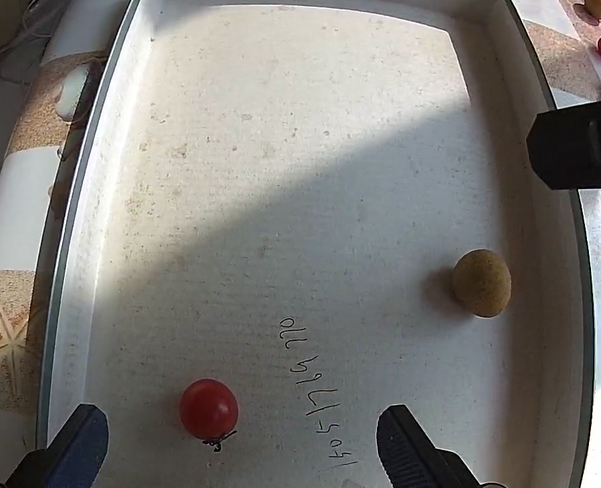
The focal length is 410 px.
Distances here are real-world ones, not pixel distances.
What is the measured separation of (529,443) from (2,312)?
0.829 feet

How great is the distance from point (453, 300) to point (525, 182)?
80 millimetres

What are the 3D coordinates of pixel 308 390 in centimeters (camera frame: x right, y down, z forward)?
(0.4, 5.6, 15.3)

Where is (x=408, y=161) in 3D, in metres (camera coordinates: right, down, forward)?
(0.051, -0.039, 0.187)

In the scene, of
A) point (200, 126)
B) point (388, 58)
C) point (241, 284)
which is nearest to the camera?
point (241, 284)

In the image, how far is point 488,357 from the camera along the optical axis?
0.162m

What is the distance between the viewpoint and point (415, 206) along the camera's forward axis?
0.179 meters

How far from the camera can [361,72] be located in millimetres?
203

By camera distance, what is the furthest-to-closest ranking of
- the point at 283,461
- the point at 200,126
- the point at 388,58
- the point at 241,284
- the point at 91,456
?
the point at 388,58
the point at 200,126
the point at 241,284
the point at 283,461
the point at 91,456

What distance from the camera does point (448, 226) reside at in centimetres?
17.8

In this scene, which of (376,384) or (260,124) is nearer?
(376,384)

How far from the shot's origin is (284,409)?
0.492ft

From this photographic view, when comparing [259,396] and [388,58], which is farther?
[388,58]

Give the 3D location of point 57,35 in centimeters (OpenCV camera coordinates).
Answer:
(-14.8, -14.2, 20.9)

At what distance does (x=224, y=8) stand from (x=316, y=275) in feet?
0.556

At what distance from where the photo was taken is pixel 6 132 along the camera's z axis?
32.92 inches

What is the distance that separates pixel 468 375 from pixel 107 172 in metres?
0.180

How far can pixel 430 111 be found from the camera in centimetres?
19.8

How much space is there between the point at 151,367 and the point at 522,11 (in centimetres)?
33.5

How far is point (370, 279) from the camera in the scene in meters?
0.168

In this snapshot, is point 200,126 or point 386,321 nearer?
point 386,321

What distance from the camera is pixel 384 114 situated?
7.66 inches

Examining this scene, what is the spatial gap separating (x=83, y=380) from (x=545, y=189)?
9.05 inches
